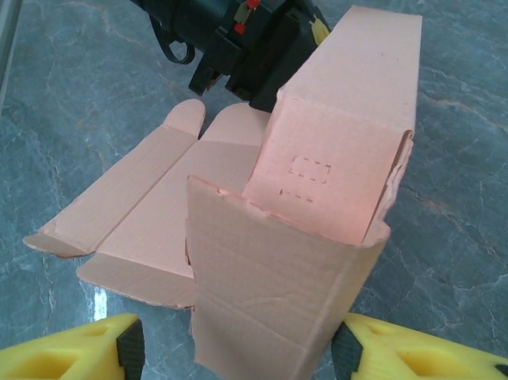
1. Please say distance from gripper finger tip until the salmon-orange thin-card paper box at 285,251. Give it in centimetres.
3.6
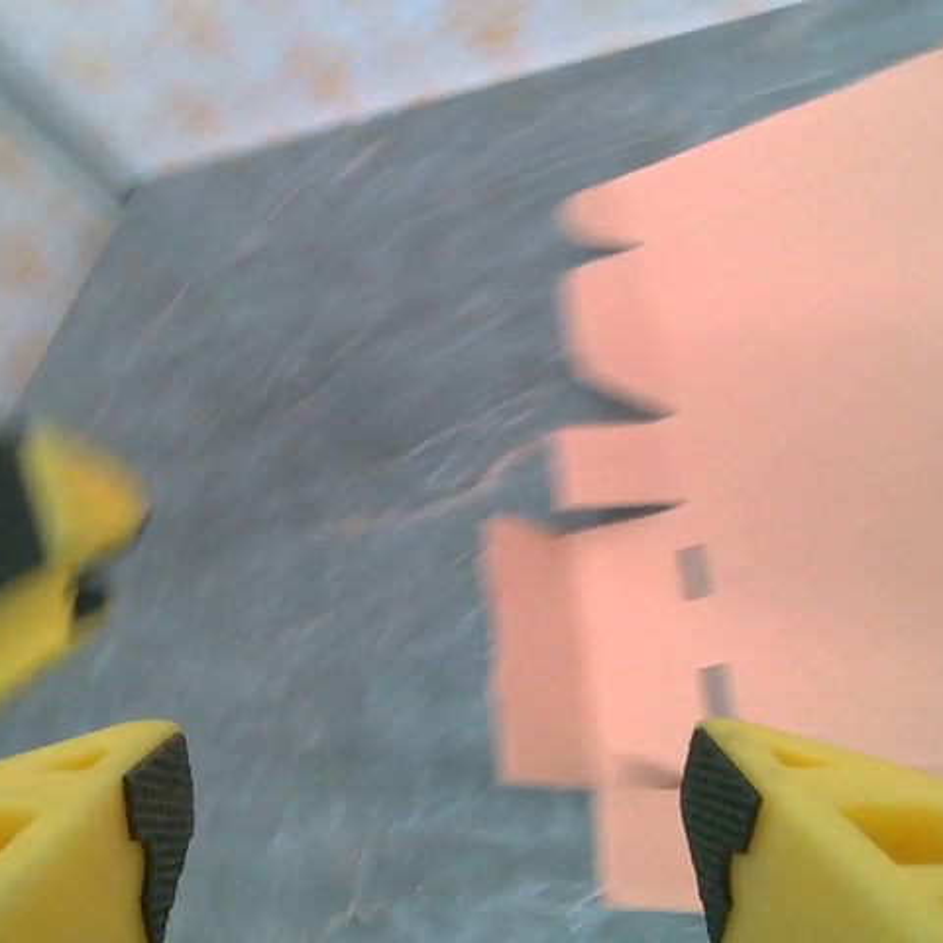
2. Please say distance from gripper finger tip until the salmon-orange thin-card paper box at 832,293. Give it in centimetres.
28.6
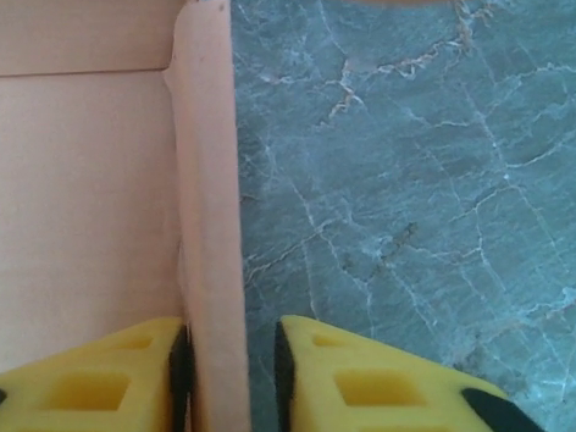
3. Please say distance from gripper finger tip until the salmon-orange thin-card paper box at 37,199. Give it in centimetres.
4.9
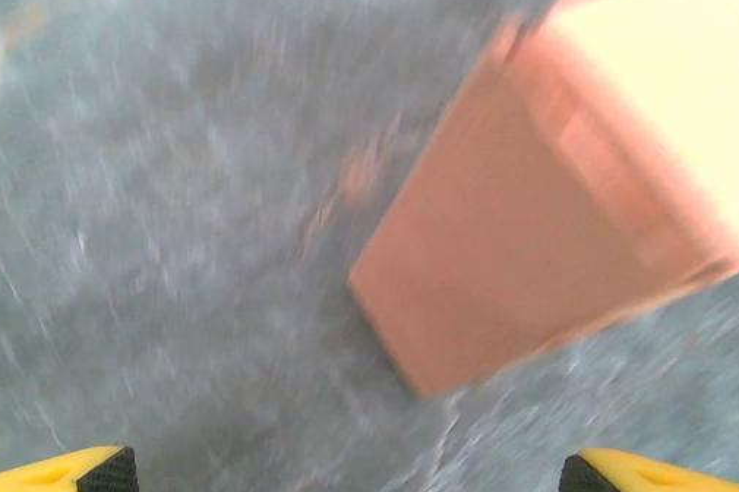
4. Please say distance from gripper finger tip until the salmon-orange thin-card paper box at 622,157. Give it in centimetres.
6.3
